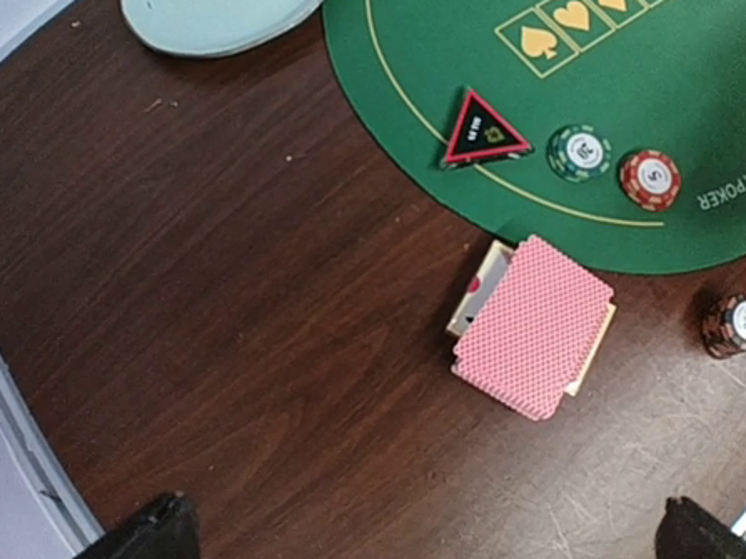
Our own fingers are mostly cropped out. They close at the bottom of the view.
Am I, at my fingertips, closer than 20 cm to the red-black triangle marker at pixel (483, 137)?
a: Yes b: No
b
